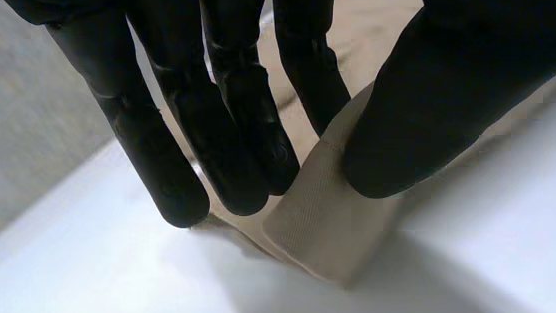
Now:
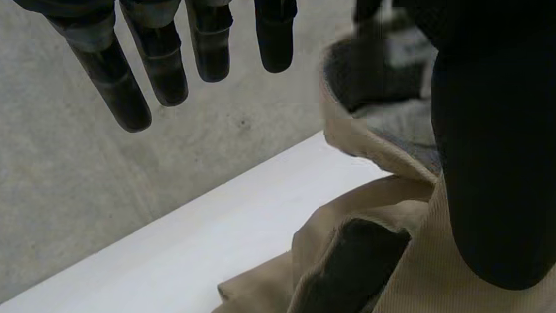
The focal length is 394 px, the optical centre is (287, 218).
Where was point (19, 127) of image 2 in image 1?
out of view
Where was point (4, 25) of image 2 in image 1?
out of view
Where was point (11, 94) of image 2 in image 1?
out of view
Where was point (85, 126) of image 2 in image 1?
out of view
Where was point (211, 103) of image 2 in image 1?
out of view
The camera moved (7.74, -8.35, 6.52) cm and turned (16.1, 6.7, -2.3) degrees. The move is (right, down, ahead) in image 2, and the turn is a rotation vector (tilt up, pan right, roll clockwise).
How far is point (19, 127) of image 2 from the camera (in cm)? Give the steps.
Match in image 1: out of view, so can't triangulate
Depth by eye ≈ 51.9 cm
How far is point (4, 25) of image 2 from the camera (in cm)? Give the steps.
Match in image 1: out of view, so can't triangulate
Depth by eye ≈ 49.5 cm
